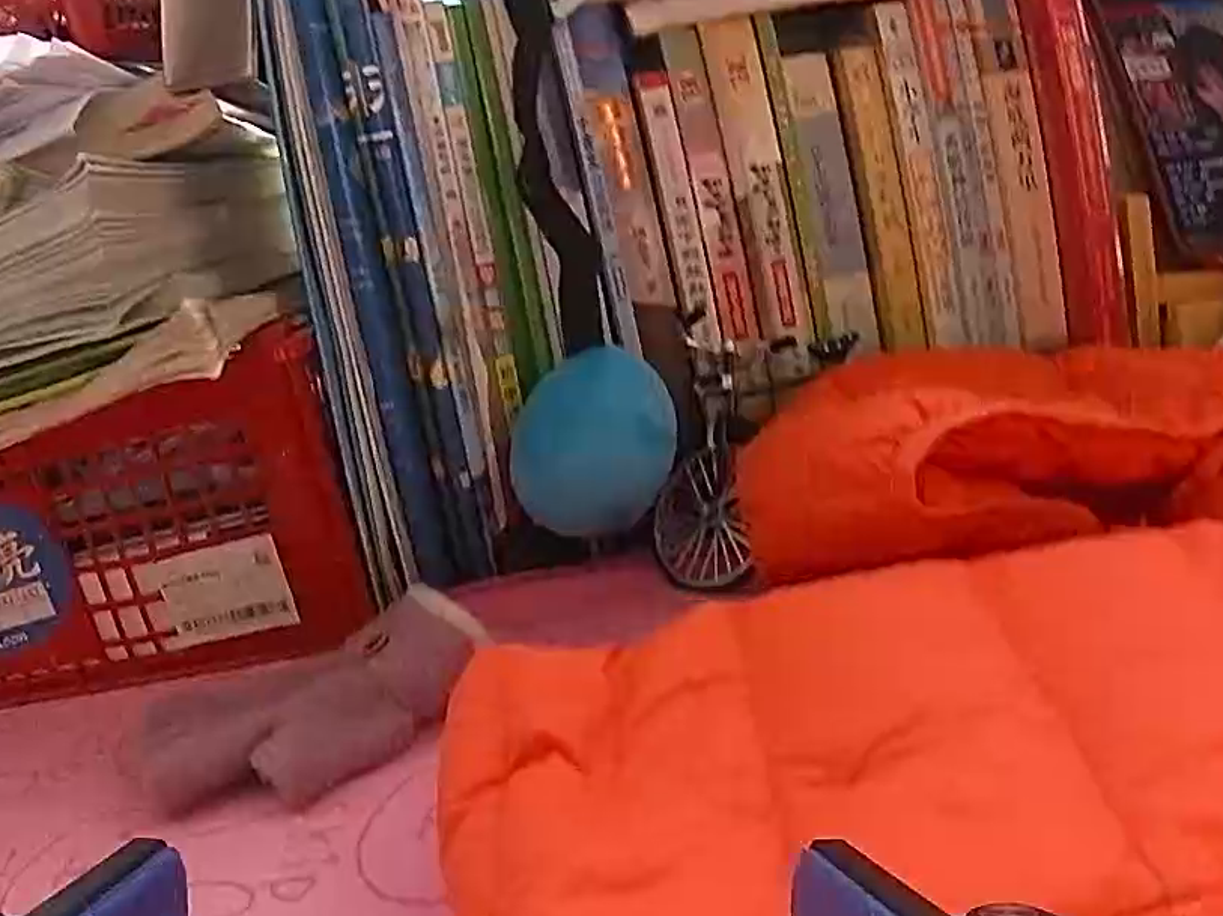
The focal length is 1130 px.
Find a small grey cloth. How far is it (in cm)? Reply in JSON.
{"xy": [306, 725], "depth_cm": 38.1}
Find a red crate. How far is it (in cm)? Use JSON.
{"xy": [50, 563], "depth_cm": 48.7}
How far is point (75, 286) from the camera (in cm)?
38.2
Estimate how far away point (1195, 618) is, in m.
0.230
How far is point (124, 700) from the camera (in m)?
0.482
